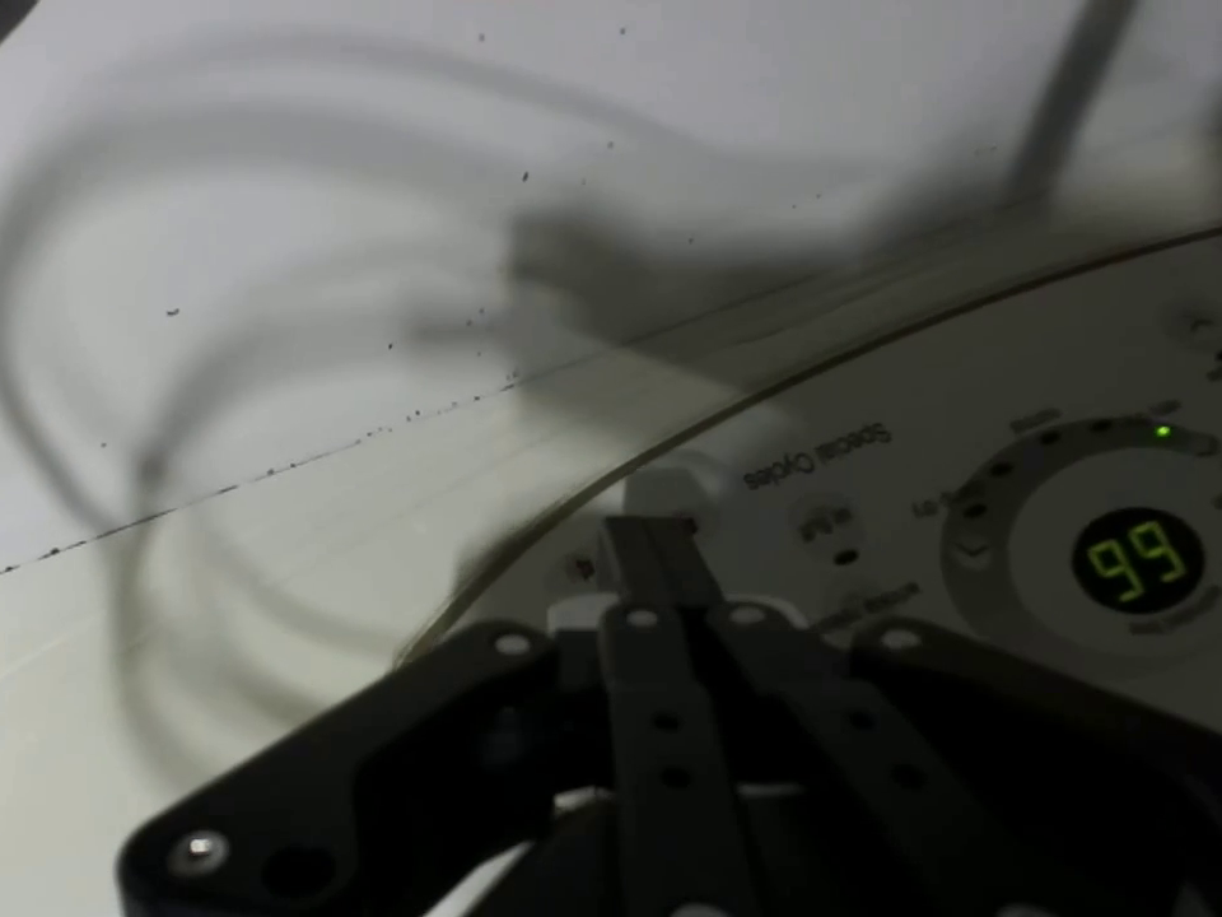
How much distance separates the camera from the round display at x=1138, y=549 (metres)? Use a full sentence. The range from the camera to the round display at x=1138, y=549 is 0.229 metres.
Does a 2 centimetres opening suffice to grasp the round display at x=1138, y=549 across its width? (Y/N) N
